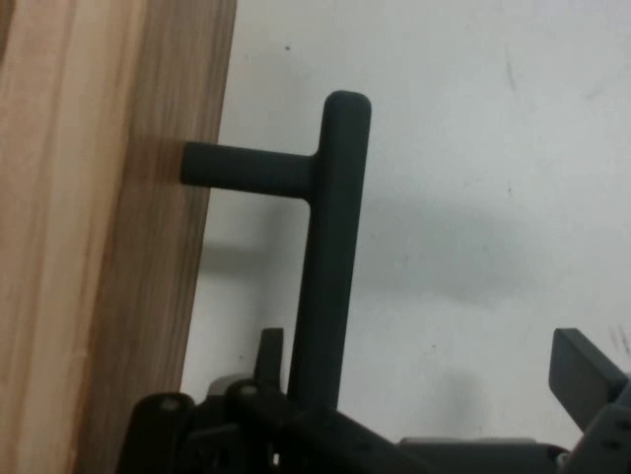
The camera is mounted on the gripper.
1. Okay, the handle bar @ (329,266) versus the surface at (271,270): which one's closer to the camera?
the handle bar @ (329,266)
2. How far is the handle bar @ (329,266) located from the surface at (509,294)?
roughly 4.8 inches
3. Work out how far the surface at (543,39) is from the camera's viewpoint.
roughly 10.5 inches
